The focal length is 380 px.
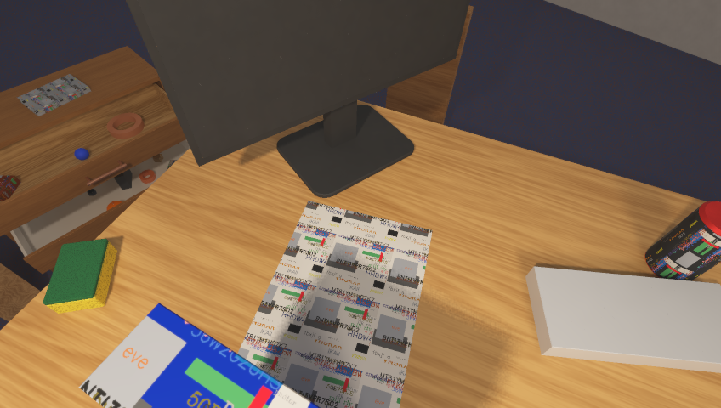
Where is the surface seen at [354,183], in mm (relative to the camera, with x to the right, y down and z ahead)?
(-10, -36, 654)

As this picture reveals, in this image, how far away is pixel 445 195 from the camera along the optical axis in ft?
2.137

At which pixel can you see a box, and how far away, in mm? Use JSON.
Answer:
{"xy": [627, 319], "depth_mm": 488}

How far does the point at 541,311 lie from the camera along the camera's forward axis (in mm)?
499

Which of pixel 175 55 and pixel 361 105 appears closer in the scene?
pixel 175 55

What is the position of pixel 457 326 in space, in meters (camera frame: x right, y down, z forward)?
(0.130, 0.165, 0.509)

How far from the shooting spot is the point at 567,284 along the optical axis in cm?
51.7

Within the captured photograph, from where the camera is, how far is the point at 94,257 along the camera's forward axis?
51.8 centimetres

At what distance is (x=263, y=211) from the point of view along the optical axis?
2.027ft

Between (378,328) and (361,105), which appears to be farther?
(361,105)

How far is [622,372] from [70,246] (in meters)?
0.753

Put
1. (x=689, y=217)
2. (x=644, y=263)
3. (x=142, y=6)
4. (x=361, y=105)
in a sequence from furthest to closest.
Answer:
(x=361, y=105)
(x=644, y=263)
(x=689, y=217)
(x=142, y=6)

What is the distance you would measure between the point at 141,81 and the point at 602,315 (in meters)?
1.517

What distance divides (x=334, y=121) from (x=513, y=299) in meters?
0.400

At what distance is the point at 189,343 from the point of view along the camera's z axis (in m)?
0.225

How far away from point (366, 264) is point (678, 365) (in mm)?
415

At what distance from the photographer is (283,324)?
1.650 feet

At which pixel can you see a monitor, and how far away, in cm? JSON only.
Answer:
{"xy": [296, 75], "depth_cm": 53.0}

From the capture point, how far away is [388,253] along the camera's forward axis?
1.888 feet

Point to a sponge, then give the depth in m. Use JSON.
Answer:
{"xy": [81, 276], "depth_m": 0.500}
